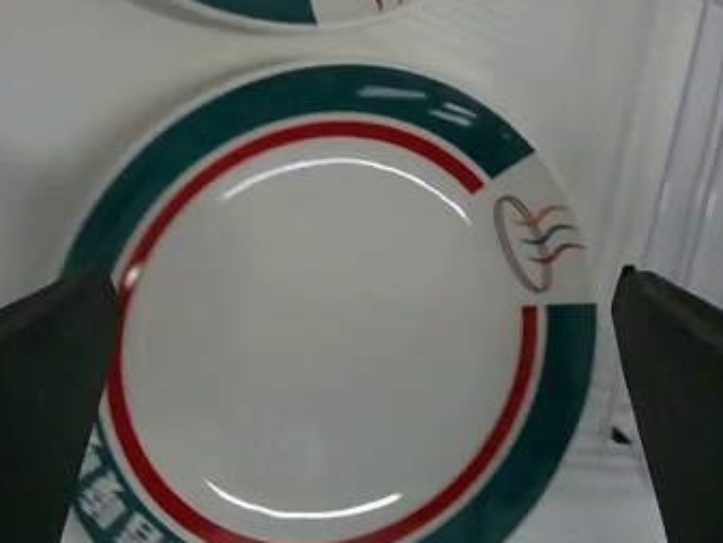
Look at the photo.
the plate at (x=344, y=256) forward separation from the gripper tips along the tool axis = 9 cm
